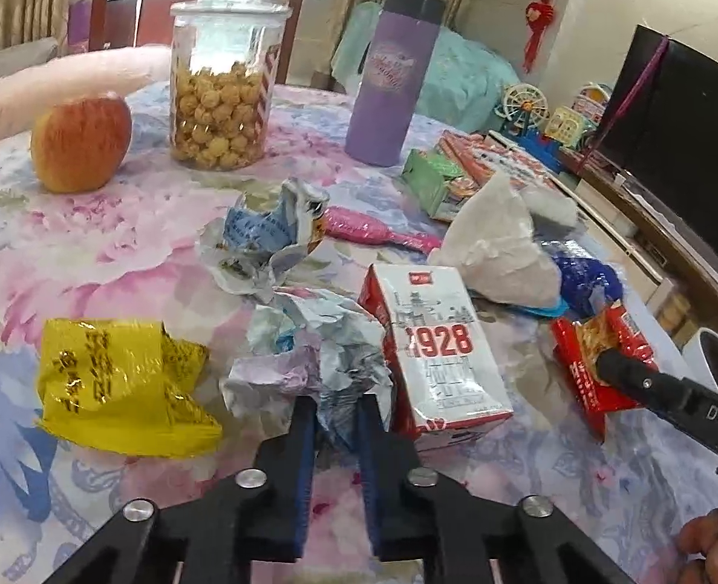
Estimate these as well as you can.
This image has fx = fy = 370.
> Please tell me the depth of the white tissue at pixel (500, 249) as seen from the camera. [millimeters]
Approximately 210 mm
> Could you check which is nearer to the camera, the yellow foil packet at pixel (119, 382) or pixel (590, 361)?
The yellow foil packet at pixel (119, 382)
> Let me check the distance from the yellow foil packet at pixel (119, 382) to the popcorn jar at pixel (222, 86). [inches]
Approximately 9.8 in
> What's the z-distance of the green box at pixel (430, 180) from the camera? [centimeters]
Approximately 32.7 cm
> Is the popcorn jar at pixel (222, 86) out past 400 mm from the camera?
Nope
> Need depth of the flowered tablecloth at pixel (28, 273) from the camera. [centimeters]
Approximately 15.9 cm
